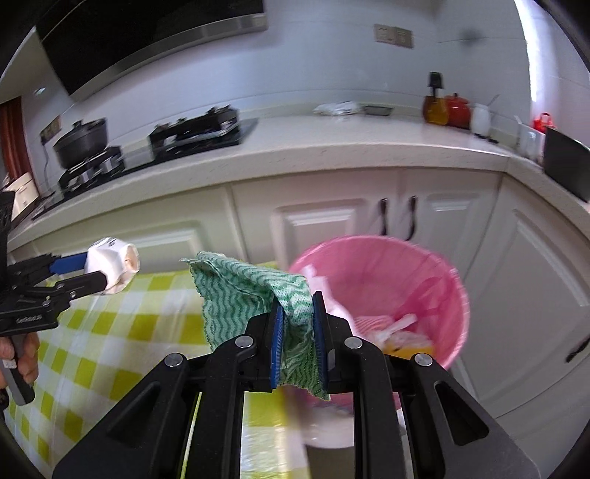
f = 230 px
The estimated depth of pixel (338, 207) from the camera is 39 centimetres.
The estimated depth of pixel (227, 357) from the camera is 7 centimetres.
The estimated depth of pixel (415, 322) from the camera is 33 centimetres.
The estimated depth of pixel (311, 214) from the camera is 40 centimetres.
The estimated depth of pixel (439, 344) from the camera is 24 centimetres.
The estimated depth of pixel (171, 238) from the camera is 40 centimetres.
